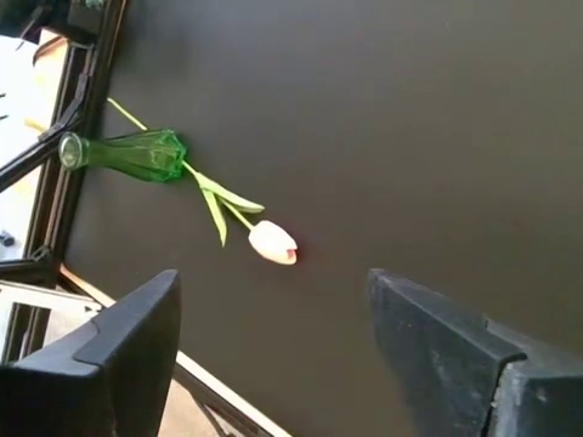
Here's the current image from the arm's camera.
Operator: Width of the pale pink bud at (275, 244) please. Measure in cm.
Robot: ~3.3 cm.
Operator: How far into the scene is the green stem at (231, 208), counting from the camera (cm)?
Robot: ~42.3 cm.
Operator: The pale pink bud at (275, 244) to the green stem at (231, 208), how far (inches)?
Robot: ~2.7 in.
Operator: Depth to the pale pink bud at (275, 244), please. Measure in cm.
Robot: ~38.7 cm.
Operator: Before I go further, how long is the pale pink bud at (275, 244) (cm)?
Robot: ~5.4 cm.
